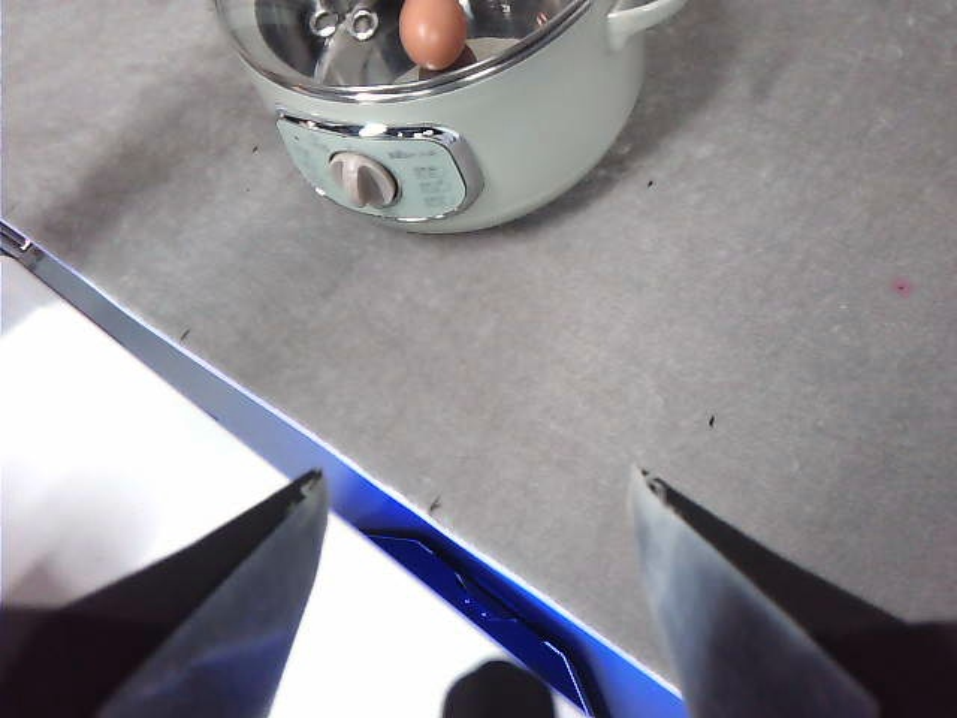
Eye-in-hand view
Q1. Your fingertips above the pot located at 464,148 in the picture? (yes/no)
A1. No.

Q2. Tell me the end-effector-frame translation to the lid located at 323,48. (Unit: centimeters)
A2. The fingertips will meet the lid located at 323,48 after a gripper-frame move of 11.0 centimeters to the left, 10.1 centimeters up and 38.1 centimeters forward.

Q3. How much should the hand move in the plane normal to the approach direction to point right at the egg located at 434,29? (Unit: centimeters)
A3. In the gripper's frame, pointing the fingers straight at the egg located at 434,29 calls for a shift of 3.3 centimeters to the left and 10.9 centimeters up.

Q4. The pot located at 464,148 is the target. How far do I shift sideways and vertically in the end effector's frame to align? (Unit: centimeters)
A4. The alignment correction needed for the pot located at 464,148 in the gripper's frame is 1.3 centimeters to the left and 4.6 centimeters up.

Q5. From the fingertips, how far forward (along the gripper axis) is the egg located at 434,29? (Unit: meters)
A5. The forward distance from the fingertips along the gripper's pointing direction to the egg located at 434,29 is 0.338 meters.

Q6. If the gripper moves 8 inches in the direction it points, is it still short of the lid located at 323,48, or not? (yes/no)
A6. Yes

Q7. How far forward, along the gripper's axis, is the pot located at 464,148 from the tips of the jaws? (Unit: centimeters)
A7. For the fingertips to be even with the pot located at 464,148, the arm must advance 25.1 centimeters.

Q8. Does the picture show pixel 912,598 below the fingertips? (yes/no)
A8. Yes.

